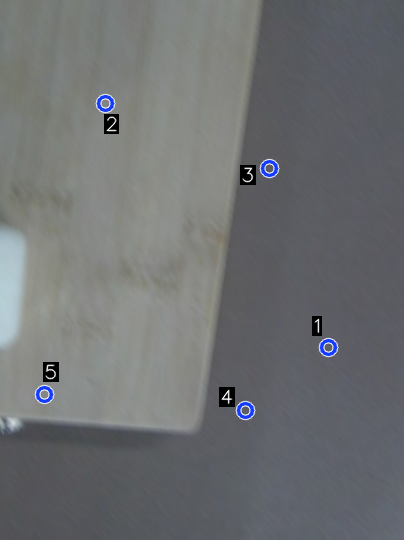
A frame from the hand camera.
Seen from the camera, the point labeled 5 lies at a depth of 17.2 cm.
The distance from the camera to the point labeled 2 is 16.9 cm.
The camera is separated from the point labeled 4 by 20.6 cm.
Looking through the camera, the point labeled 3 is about 20.0 cm away.
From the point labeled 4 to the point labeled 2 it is 12.3 cm.
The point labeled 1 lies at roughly 21.2 cm from the camera.
